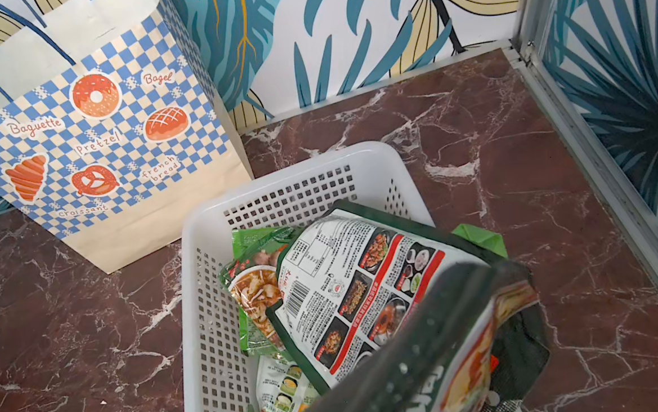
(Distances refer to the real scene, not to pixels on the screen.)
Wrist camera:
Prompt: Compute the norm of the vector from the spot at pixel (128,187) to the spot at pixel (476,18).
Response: 57.3 cm

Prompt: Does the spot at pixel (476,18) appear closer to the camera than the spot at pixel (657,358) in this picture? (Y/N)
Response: N

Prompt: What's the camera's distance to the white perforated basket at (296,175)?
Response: 45.9 cm

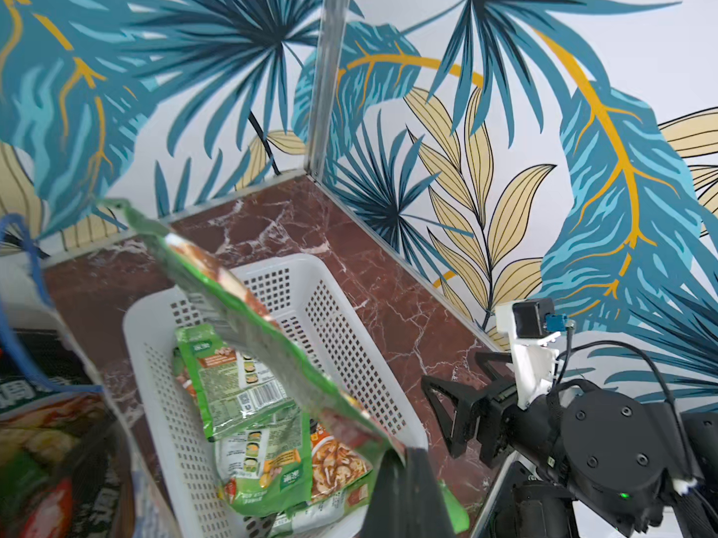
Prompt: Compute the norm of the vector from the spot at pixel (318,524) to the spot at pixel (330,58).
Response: 75.4 cm

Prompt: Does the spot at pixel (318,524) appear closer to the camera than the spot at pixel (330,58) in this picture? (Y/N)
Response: Y

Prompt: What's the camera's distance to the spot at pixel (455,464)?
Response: 51.6 cm

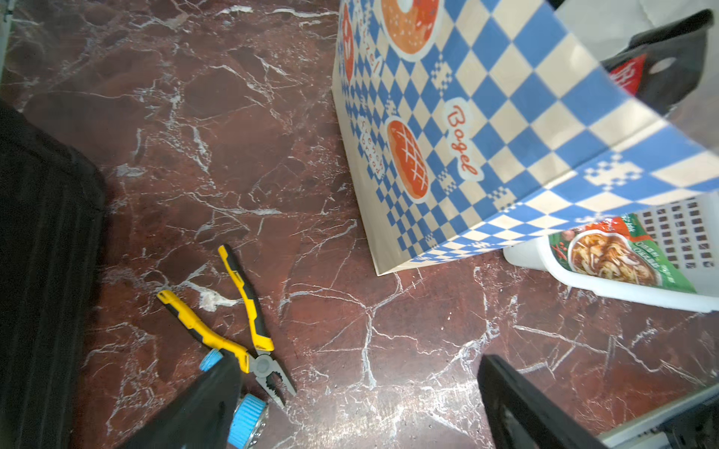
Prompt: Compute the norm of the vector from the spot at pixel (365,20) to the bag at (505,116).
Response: 12.2 cm

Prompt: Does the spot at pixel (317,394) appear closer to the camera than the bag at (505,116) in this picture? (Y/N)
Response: N

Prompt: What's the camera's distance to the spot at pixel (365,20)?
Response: 16.5 cm

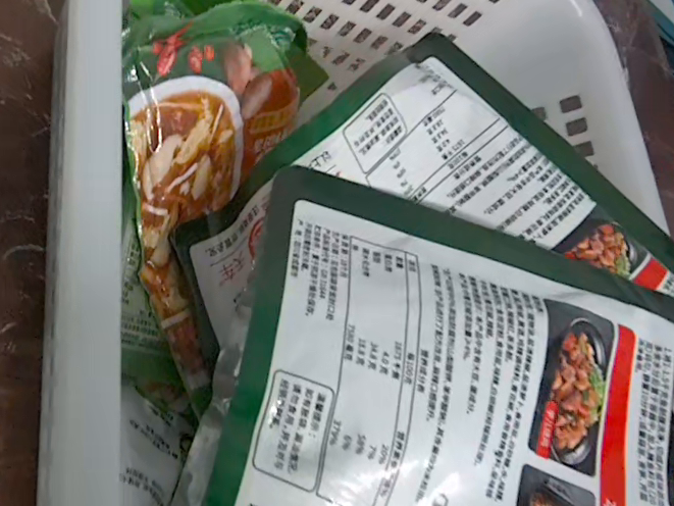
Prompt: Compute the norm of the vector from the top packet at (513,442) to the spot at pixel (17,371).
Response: 15.1 cm

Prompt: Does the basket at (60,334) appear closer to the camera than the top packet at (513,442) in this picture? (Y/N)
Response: Y

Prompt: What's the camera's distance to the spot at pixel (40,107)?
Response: 24.4 cm

